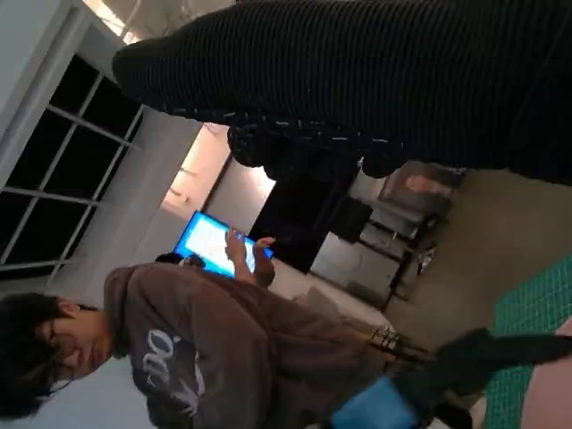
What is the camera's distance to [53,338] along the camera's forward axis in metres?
0.64

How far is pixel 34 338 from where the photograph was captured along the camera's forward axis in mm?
619

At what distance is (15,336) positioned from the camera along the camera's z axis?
0.60 m

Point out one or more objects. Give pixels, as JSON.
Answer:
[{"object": "brown hoodie", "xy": [223, 358]}, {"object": "lit blue screen", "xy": [211, 240]}]

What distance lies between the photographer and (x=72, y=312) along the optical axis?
0.70m

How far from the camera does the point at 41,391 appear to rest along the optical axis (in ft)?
1.99

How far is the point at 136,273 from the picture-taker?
0.76 meters

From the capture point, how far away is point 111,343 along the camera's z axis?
735mm
